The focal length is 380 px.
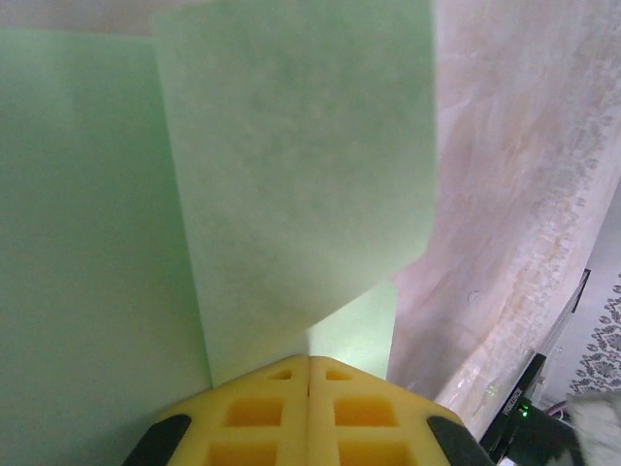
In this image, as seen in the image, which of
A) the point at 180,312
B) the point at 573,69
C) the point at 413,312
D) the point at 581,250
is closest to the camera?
the point at 180,312

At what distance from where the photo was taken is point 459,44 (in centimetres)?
9.6

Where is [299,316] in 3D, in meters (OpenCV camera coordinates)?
(-0.001, 0.018, 0.084)

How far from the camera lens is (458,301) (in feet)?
0.545

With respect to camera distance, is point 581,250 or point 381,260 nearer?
point 381,260

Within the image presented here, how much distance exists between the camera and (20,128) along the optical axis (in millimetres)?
40

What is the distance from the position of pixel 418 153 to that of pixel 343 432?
0.069 m

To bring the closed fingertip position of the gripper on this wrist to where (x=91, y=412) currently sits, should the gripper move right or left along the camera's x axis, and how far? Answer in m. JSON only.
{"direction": "left", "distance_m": 0.033}

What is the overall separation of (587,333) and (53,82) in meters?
0.778

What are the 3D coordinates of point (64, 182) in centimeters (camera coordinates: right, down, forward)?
(-2.8, -0.6, 4.4)

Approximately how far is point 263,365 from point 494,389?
30.5cm

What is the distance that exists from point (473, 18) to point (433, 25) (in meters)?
0.020

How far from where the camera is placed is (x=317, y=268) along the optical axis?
0.083 m

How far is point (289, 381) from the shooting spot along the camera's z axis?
0.077 meters

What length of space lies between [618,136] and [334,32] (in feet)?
1.312

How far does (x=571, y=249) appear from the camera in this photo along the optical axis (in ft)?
1.221

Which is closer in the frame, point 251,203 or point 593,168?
point 251,203

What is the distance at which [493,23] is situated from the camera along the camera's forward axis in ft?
0.346

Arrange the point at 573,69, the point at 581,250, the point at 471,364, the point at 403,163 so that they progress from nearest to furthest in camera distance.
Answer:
the point at 403,163 → the point at 573,69 → the point at 471,364 → the point at 581,250

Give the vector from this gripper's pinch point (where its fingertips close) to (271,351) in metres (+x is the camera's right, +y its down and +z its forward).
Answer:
(-0.008, -0.009, -0.012)

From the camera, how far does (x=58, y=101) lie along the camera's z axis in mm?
41

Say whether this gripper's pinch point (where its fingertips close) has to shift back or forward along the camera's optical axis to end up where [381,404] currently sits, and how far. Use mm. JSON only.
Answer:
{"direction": "back", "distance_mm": 23}

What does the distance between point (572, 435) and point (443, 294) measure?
0.340m

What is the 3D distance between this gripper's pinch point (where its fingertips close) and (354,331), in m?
0.019

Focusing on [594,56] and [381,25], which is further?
[594,56]

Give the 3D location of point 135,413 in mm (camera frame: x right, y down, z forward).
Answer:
(-28, 29, 63)

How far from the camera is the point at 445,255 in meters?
0.138
